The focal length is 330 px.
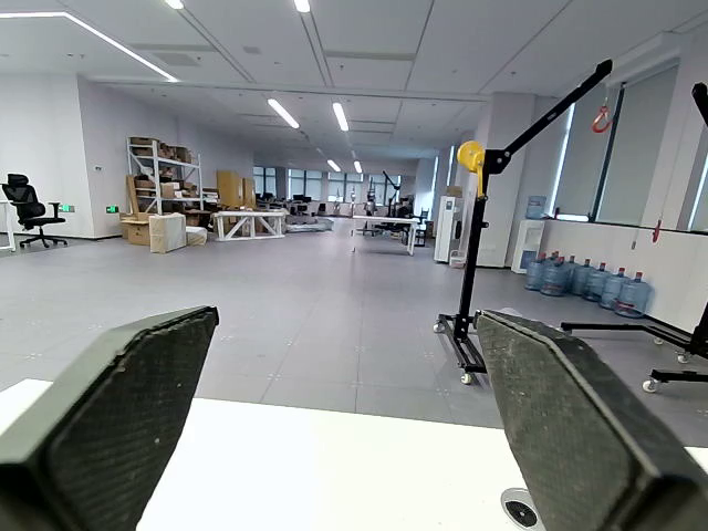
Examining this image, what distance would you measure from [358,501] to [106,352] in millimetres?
350

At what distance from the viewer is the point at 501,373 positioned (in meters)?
0.08

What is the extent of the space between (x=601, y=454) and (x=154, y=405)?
0.266 feet

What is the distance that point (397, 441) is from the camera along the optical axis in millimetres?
427

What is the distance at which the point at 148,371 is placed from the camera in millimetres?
67

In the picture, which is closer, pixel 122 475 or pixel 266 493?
pixel 122 475

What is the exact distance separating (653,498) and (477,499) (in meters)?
0.37

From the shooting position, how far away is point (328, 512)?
0.33 meters

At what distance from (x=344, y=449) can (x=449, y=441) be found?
0.448 feet

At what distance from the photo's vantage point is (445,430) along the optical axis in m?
0.45

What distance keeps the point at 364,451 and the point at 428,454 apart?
0.256ft

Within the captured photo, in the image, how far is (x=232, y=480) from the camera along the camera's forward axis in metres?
0.36

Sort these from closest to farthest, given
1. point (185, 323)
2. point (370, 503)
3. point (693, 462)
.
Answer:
1. point (693, 462)
2. point (185, 323)
3. point (370, 503)

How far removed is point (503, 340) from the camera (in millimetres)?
81

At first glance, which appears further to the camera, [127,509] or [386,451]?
[386,451]

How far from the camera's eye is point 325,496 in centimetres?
34.5

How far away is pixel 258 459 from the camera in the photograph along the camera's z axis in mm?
386

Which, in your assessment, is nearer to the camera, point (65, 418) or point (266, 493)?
point (65, 418)

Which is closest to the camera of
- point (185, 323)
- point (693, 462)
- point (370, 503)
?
point (693, 462)

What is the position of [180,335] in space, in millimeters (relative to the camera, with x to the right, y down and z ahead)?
(-40, 11, 77)

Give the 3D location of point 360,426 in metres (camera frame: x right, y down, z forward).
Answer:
(0.008, 0.184, 0.450)

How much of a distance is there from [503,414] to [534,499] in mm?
18

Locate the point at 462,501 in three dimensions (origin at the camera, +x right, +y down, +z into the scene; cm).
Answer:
(11.3, 21.9, 34.8)
